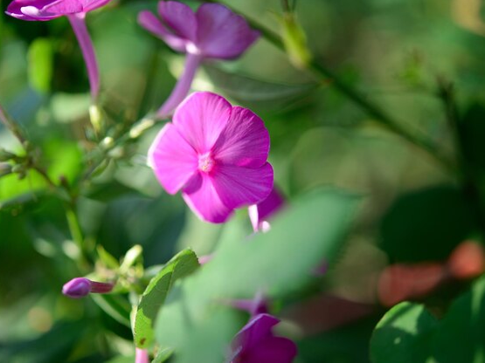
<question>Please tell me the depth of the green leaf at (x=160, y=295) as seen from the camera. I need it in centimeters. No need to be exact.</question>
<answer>19</answer>
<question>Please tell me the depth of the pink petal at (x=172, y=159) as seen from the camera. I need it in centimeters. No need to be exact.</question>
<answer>20</answer>
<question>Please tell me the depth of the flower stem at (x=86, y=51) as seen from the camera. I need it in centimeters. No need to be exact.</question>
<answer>23</answer>
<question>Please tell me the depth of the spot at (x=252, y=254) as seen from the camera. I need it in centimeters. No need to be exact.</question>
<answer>16</answer>
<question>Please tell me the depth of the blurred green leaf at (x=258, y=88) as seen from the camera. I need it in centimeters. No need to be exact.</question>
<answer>25</answer>
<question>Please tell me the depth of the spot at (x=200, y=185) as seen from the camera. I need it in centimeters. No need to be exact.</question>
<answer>21</answer>
